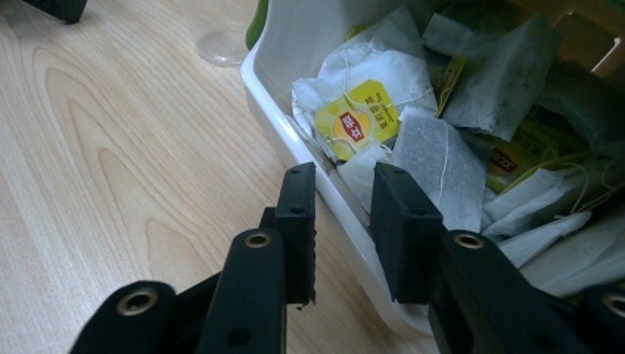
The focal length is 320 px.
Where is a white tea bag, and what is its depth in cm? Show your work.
Position in the image: (432, 152)
Endpoints: (401, 117), (481, 214)
Span in the image = √((481 − 401)² + (214 − 117)²) = 126 px
Real span ≈ 5.2 cm
Distance = focal length × real span ÷ span in the image = 320 × 5.2 ÷ 126 = 13.2 cm
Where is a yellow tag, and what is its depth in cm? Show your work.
Position in the image: (358, 118)
Endpoints: (324, 136), (390, 103)
Span in the image = √((390 − 324)² + (136 − 103)²) = 74 px
Real span ≈ 3.3 cm
Distance = focal length × real span ÷ span in the image = 320 × 3.3 ÷ 74 = 14.3 cm
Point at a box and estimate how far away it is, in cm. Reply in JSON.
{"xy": [308, 25], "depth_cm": 14.5}
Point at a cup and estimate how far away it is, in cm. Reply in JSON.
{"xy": [217, 18], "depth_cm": 24.7}
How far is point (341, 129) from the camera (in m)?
0.15
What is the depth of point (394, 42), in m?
0.15
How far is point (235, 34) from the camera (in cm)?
24.1
